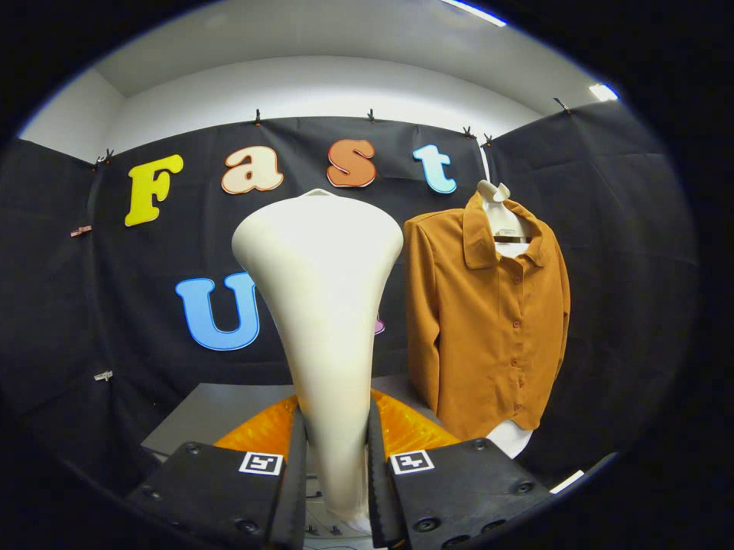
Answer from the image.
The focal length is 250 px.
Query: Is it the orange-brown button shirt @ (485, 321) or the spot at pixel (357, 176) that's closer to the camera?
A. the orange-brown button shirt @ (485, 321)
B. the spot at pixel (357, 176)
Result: A
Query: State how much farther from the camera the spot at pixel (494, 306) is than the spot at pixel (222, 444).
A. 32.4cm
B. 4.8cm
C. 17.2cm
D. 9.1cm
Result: A
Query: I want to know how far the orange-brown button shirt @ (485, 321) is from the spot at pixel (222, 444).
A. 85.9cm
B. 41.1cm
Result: B
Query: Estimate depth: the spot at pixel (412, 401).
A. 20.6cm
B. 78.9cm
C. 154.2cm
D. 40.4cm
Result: D
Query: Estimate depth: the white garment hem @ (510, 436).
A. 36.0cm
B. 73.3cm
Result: A
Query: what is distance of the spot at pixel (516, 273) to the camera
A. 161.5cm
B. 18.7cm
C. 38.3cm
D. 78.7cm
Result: C
